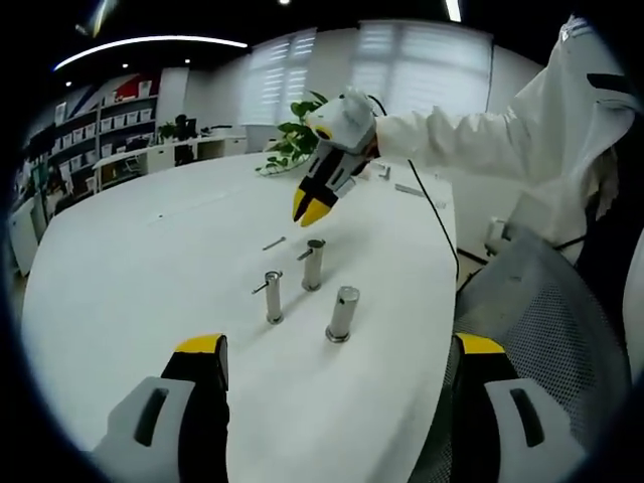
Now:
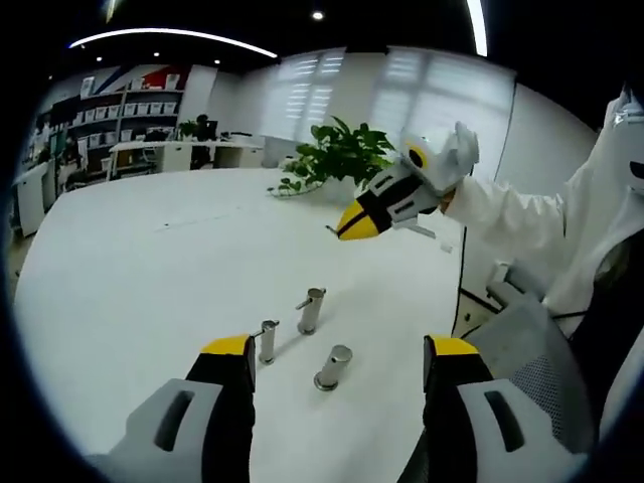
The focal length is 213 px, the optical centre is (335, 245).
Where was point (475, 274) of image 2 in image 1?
[472, 234]
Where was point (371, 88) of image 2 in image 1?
[346, 63]
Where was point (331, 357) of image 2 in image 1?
[339, 300]
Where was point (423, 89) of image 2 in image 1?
[398, 58]
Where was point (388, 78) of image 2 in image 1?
[363, 52]
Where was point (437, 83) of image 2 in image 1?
[412, 51]
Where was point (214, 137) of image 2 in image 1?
[195, 134]
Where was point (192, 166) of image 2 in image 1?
[177, 165]
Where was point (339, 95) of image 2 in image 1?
[315, 74]
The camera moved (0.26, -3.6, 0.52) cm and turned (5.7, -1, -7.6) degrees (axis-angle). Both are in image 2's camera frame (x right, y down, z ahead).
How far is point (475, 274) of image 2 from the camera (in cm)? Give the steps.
In image 1: (472, 234)
Lens distortion: too large to triangulate
Depth: about 199.9 cm
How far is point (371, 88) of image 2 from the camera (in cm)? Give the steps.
In image 1: (346, 63)
Lens distortion: too large to triangulate
Depth: about 224.5 cm
